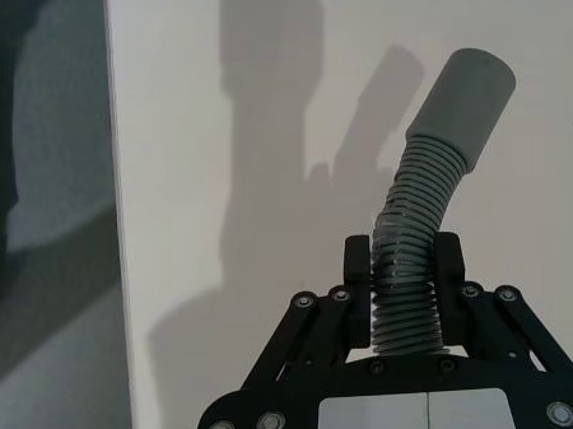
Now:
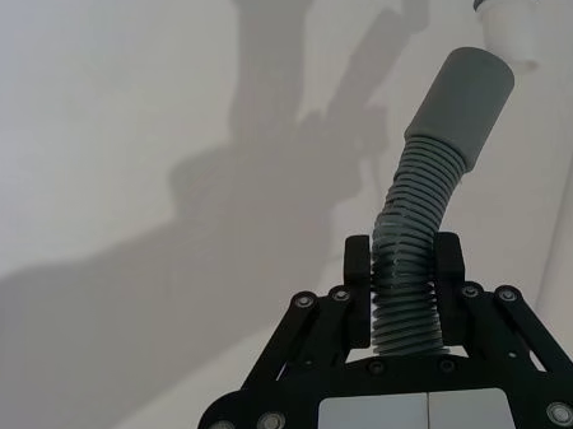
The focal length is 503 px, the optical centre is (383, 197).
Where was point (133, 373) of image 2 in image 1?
hidden
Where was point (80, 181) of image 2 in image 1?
[255, 243]
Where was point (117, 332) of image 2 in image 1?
hidden
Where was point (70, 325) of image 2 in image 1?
hidden
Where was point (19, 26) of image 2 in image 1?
[159, 122]
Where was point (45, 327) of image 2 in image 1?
hidden
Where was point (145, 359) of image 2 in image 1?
hidden
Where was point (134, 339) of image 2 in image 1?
hidden
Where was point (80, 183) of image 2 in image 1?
[256, 245]
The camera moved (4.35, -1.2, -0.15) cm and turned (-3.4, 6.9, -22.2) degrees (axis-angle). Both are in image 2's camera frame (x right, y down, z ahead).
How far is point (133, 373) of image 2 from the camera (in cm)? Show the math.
Same point in image 1: hidden, so can't triangulate
Estimated depth ≈ 21.3 cm
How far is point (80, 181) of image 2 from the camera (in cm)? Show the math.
Same point in image 1: (255, 243)
Lens distortion: small
Corrected for the turn = (255, 243) rotated by (3.4, -6.9, 22.2) degrees = (187, 149)
Shift in x = 187 - 80 = 107 px
Pixels from centre = 187 - 383 = -196 px
Depth = (focal length * move right - pixels from centre * move ahead) / shift = (503 * 4.35 - (-196) * (-0.15)) / 107 = (2188.05 - 29.4) / 107 = 2158.65 / 107 = 20.2 cm
